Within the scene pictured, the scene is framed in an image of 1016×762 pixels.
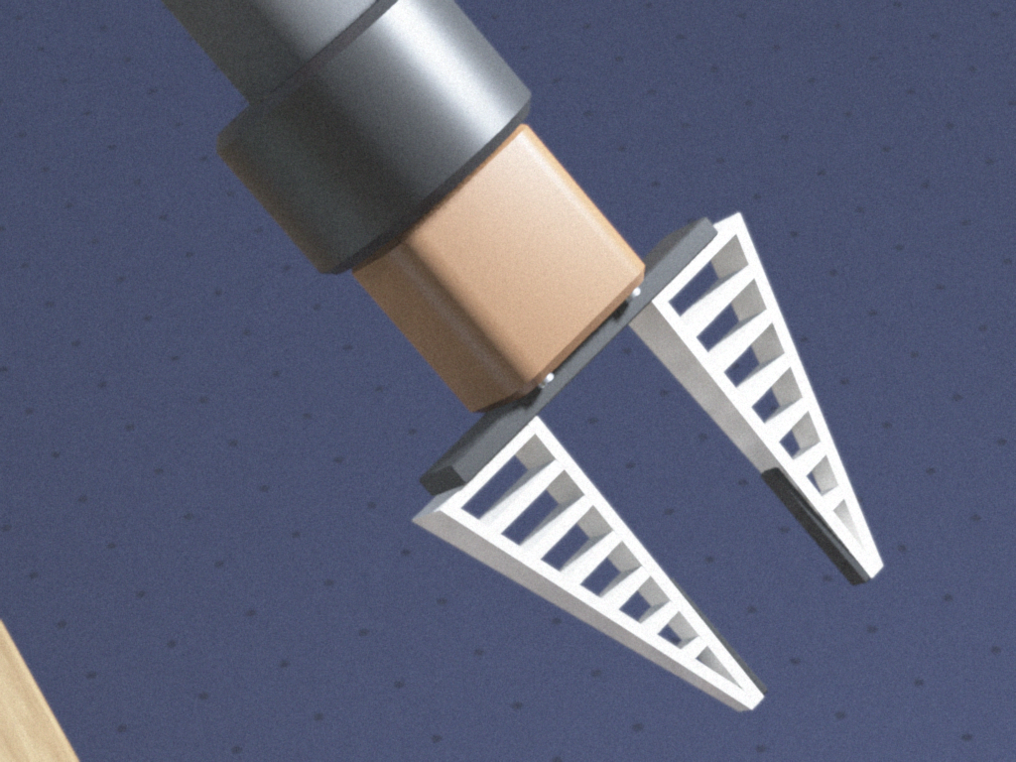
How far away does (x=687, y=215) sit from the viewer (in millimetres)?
2264

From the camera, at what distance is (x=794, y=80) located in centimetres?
238.1

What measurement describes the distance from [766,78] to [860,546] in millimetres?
1556

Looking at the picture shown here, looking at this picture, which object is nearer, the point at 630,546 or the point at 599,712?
the point at 630,546

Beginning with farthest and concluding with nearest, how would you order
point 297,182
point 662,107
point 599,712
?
point 662,107 → point 599,712 → point 297,182

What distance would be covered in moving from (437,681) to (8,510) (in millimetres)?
329

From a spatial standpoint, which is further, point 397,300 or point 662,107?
point 662,107

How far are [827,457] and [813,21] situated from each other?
1.619 meters

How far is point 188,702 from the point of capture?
1933mm

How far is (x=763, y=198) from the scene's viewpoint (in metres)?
2.272

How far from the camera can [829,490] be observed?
0.856 m

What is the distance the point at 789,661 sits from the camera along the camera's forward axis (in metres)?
1.914

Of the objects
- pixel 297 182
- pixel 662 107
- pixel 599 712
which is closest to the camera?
pixel 297 182

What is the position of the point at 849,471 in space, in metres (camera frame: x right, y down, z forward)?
(0.211, 0.056, 2.040)

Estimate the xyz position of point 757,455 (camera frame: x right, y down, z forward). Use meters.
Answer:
(0.064, 0.019, 0.852)

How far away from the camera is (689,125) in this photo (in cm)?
234.9

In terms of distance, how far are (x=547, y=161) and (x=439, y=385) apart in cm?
132.6

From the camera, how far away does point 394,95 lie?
2.586 feet

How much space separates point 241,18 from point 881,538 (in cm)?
124.1

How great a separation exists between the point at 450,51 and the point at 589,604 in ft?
0.461

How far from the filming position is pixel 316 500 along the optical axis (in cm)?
206.5

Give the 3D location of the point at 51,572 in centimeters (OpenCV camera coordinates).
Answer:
(-28.2, 11.8, 203.4)
